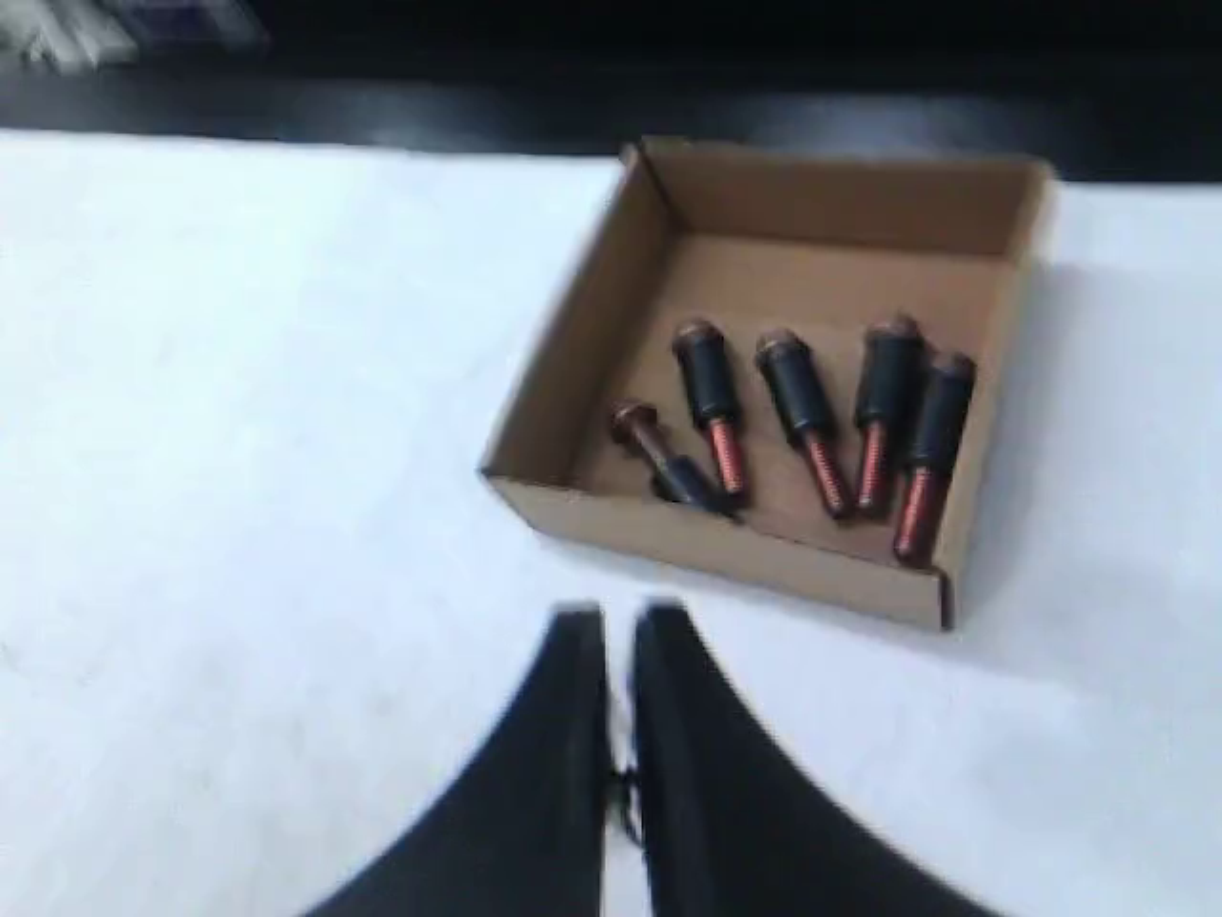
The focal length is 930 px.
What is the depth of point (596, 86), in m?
0.491
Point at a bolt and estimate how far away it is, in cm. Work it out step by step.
Location: (783, 358)
Edges: (785, 434), (833, 415)
Size in the image = √((833 − 785)² + (434 − 415)²) = 52 px
Real size ≈ 1.8 cm
Depth = focal length × real size ÷ size in the image = 930 × 1.8 ÷ 52 = 32.2 cm
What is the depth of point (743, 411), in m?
0.349
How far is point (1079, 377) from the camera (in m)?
0.317
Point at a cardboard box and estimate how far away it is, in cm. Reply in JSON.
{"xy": [749, 239], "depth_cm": 38.8}
